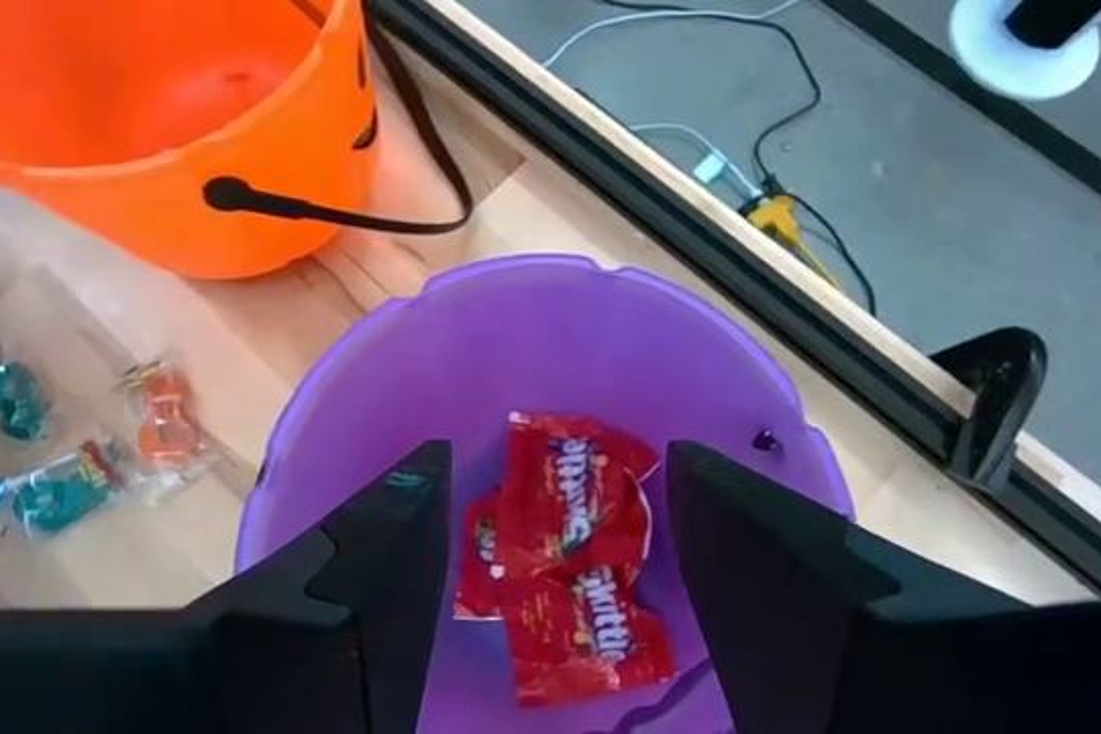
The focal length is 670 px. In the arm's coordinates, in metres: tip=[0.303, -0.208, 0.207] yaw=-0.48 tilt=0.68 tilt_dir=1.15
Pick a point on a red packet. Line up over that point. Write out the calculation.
Red packet: pixel (571, 506)
Going straight down, the gripper lands at: (559, 537)
Offset right in the image: about 0.006 m
Offset up in the image: about 0.013 m
Image right, in the arm's axes = (cos(yaw), sin(yaw)) = (cos(-0.48), sin(-0.48)) = (0.887, -0.462)
Image up, in the arm's axes = (-sin(yaw), cos(yaw)) = (0.462, 0.887)
Move = offset right * image right + offset up * image up = 0.006 * (0.887, -0.462) + 0.013 * (0.462, 0.887) = (0.011, 0.009) m
Goal = tip + move = (0.303, -0.208) + (0.011, 0.009) = (0.314, -0.199) m
Length of the move = sqrt(0.011^2 + 0.009^2) = 0.014 m
Already lined up (within 0.02 m)? 0.014 < 0.02, so yes
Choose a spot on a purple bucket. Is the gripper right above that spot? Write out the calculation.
Purple bucket: pixel (541, 333)
Going straight down, the gripper lands at: (559, 537)
Offset right in the image: about -0.006 m
Offset up in the image: about 0.069 m
Image right, in the arm's axes = (cos(yaw), sin(yaw)) = (cos(-0.48), sin(-0.48)) = (0.887, -0.462)
Image up, in the arm's axes = (-sin(yaw), cos(yaw)) = (0.462, 0.887)
Move = offset right * image right + offset up * image up = -0.006 * (0.887, -0.462) + 0.069 * (0.462, 0.887) = (0.027, 0.064) m
Goal = tip + move = (0.303, -0.208) + (0.027, 0.064) = (0.330, -0.144) m
Length of the move = sqrt(0.027^2 + 0.064^2) = 0.069 m
Lined up (within 0.02 m)? 0.069 >= 0.02, so no
